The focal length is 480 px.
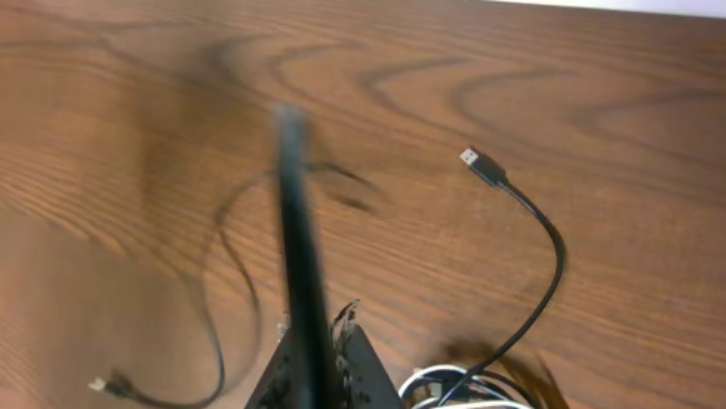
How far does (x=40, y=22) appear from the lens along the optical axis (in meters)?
0.654

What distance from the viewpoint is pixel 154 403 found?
1.503 ft

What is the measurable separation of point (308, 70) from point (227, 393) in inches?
13.17

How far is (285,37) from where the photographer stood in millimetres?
528

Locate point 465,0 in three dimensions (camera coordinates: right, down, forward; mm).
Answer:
(100, -201, 481)

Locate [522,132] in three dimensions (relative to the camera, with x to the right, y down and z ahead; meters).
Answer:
(0.138, -0.063, 0.435)

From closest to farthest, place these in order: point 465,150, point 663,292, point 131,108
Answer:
point 663,292 < point 465,150 < point 131,108

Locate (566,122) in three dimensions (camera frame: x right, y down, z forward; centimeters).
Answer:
(17.3, -7.1, 42.7)

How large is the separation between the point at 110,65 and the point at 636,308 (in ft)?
2.060

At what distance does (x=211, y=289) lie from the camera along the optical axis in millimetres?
474

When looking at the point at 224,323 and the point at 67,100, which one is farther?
the point at 67,100

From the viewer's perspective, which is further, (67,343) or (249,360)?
(67,343)

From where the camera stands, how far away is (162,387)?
0.460m

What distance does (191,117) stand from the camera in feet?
1.756

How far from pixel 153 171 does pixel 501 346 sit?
0.404m

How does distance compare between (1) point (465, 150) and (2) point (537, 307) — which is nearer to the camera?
(2) point (537, 307)

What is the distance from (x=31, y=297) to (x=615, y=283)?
1.979 feet

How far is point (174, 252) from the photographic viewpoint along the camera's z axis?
0.495m

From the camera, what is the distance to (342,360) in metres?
0.078

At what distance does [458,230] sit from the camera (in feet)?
1.400

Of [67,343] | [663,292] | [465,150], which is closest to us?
[663,292]

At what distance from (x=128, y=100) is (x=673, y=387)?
1.996 feet

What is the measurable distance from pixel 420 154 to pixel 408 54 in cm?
10.8
